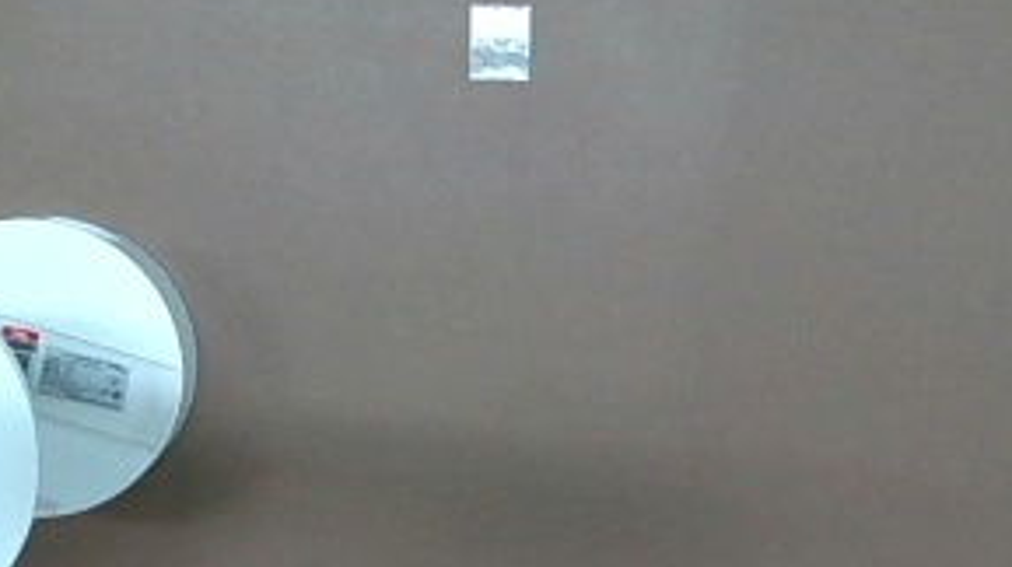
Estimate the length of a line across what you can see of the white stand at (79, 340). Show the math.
Real span ≈ 10.8 cm
Opposite edges: (25, 219), (140, 474)
Span in pixels = √((140 - 25)² + (474 - 219)²) = 280 px
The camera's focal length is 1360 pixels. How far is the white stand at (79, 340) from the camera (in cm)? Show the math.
Depth = focal length × real span / span in pixels = 1360 × 10.8 / 280 = 52.5 cm
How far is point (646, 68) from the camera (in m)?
0.545
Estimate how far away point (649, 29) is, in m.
0.542
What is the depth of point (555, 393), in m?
0.566
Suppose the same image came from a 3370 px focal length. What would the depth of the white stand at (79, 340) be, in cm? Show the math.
Depth = focal length × real span / span in pixels = 3370 × 10.8 / 280 = 130.0 cm
